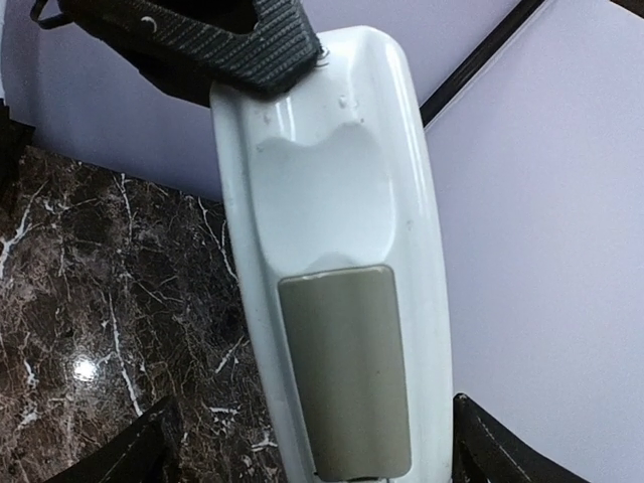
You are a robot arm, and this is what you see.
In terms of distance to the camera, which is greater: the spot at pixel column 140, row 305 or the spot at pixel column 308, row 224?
the spot at pixel column 140, row 305
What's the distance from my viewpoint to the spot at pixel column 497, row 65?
65.5 cm
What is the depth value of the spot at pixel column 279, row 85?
6.4 cm
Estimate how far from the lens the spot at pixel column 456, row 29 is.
61.7 cm
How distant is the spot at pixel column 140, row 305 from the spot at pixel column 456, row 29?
80.4 cm
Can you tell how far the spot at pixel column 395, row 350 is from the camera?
6.5 cm
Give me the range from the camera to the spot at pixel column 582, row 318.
45.3 cm
